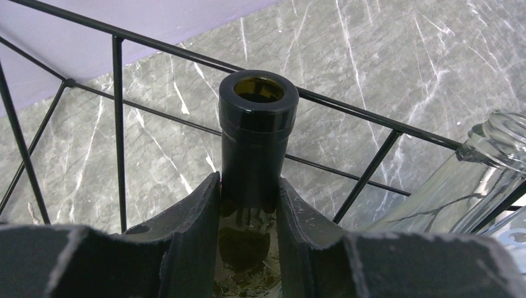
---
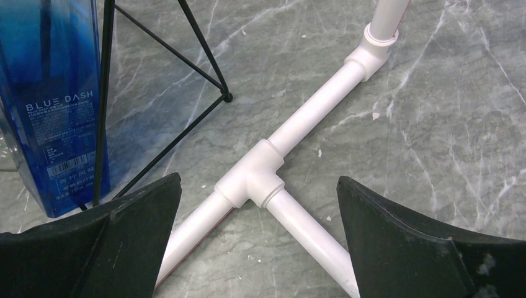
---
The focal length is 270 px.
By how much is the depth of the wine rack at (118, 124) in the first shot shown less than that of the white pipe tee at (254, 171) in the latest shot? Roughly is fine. 69 millimetres
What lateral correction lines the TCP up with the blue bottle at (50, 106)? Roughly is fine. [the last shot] left 148 millimetres
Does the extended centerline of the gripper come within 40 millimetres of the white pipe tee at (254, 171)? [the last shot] no
